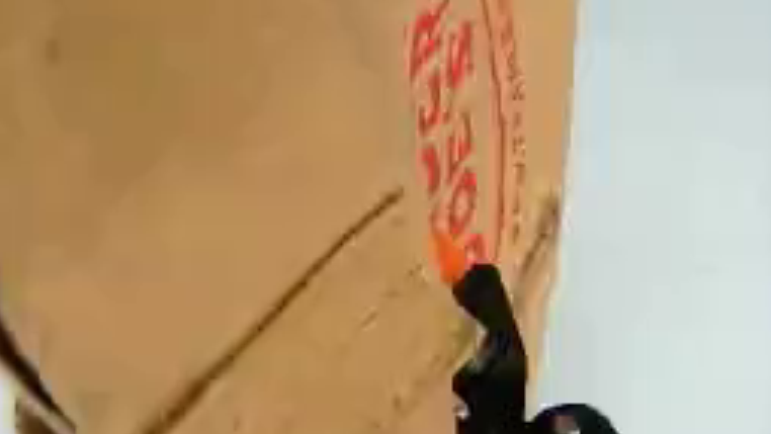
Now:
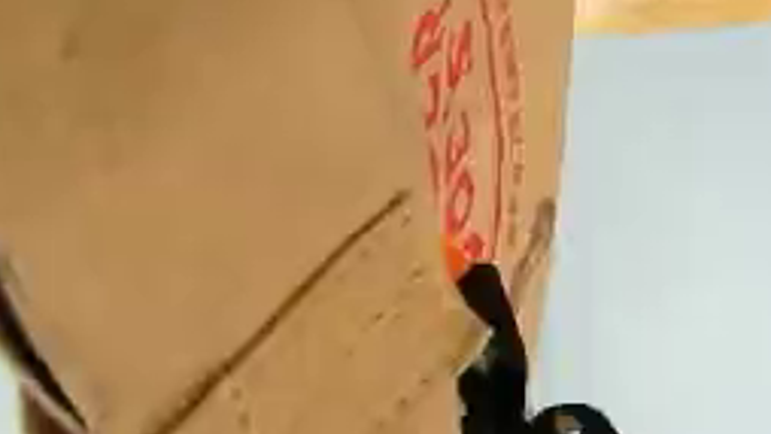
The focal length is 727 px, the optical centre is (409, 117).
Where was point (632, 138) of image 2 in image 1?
[615, 55]
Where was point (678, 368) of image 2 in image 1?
[661, 303]
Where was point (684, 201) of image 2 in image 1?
[668, 124]
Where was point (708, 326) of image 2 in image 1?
[693, 258]
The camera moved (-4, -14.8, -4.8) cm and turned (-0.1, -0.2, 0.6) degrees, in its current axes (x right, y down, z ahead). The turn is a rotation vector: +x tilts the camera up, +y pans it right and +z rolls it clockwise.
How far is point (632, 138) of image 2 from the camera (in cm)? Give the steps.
Same point in image 1: (615, 55)
Lens distortion: small
With the camera's turn undone = (615, 55) rotated by (0.1, 0.2, -0.6) degrees = (617, 51)
Parallax in y = 51 − 138 = -87 px
Pixels from centre = 51 − 117 = -66 px
Depth = (focal length × move down − pixels from centre × move ahead) ÷ parallax = (727 × (-14.8) − (-66) × (-4.8)) ÷ (-87) = (-10759.6 − 316.8) ÷ (-87) = -11076.4 ÷ (-87) = 127.3 cm
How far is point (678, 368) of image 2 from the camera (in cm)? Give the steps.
Same point in image 1: (661, 303)
Lens distortion: small
With the camera's turn undone = (661, 303) rotated by (0.1, 0.2, -0.6) degrees = (666, 299)
Parallax in y = 299 − 368 = -69 px
Pixels from centre = 299 − 117 = 182 px
Depth = (focal length × move down − pixels from centre × move ahead) ÷ parallax = (727 × (-14.8) − 182 × (-4.8)) ÷ (-69) = (-10759.6 − (-873.6)) ÷ (-69) = -9886 ÷ (-69) = 143.3 cm
